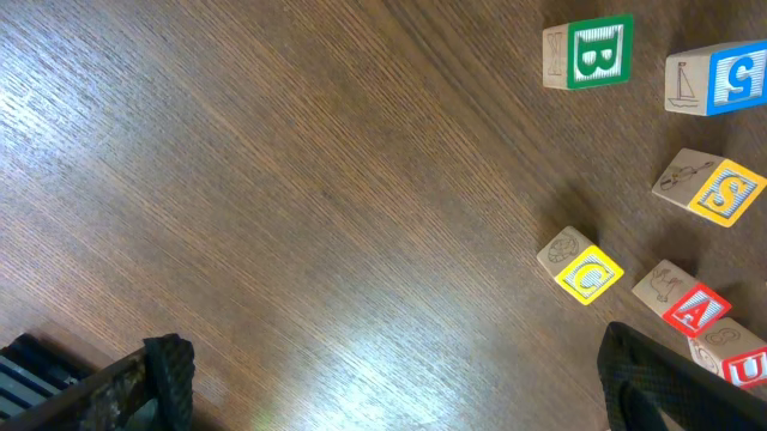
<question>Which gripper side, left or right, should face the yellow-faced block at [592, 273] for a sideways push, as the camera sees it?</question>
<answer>Right.</answer>
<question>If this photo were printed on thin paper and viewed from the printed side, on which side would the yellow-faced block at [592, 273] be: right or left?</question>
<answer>Right.</answer>
